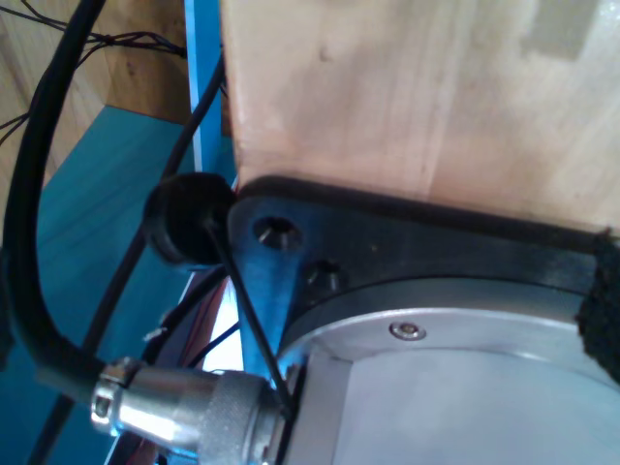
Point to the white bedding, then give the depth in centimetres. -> I can't tell, because I don't see any white bedding.
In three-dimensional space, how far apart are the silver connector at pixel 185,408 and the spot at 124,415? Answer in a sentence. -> The distance is about 1.5 cm.
